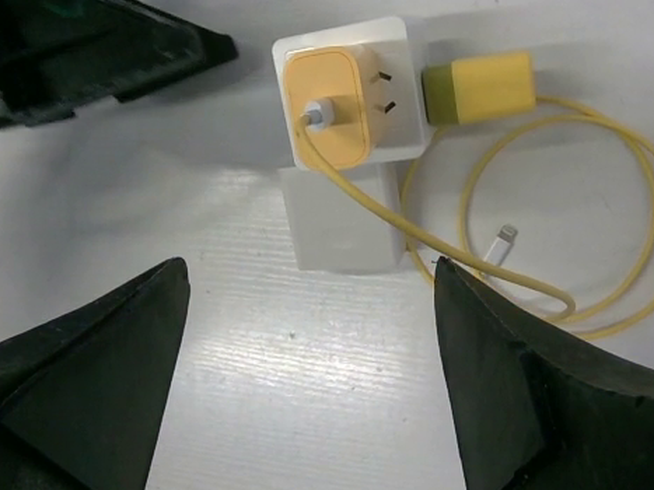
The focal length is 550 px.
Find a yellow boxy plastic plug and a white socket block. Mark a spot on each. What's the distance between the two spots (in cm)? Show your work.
Yellow boxy plastic plug: pixel (489, 87), depth ≈ 22.9 cm
White socket block: pixel (395, 39), depth ≈ 21.9 cm
Gap in the image plane ≈ 4.4 cm
Depth gap = 22.9 − 21.9 = 1.0 cm
Total distance = √(gap in the image plane² + depth gap²) = √(4.4² + 1.0²) = 4.5 cm
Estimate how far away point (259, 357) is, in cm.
32.3
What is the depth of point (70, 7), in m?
0.22
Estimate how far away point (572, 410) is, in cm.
6.3
